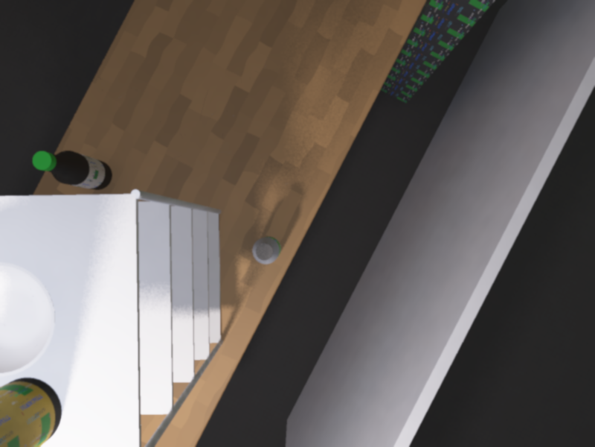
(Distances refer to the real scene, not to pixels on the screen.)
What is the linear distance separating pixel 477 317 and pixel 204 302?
1.275 m

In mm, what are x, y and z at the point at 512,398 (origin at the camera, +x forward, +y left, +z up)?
(1881, -774, -630)

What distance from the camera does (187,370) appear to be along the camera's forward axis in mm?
784

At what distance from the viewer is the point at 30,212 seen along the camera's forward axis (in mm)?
517

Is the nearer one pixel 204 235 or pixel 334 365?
pixel 204 235

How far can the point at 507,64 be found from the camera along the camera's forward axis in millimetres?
1336

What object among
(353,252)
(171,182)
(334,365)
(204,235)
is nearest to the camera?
(204,235)

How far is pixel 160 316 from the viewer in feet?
2.133

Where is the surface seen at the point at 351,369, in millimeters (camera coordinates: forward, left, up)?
(1317, -136, -366)

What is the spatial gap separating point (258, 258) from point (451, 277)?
346 mm

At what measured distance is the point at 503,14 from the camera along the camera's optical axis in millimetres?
1768

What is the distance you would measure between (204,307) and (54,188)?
423mm

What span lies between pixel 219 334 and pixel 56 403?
0.554 metres

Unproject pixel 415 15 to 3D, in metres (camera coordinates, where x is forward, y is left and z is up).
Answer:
(1.067, -0.240, 0.424)

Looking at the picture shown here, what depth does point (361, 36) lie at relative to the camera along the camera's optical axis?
1.066 meters

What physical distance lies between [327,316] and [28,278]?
1.461 m

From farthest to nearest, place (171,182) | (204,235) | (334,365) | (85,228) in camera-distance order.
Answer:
1. (334,365)
2. (171,182)
3. (204,235)
4. (85,228)

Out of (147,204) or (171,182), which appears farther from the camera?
(171,182)

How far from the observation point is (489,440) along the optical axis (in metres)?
1.879

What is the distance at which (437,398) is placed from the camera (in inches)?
74.06

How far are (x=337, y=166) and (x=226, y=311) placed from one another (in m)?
0.370

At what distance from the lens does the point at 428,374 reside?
2.642 ft

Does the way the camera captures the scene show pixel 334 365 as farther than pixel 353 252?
No
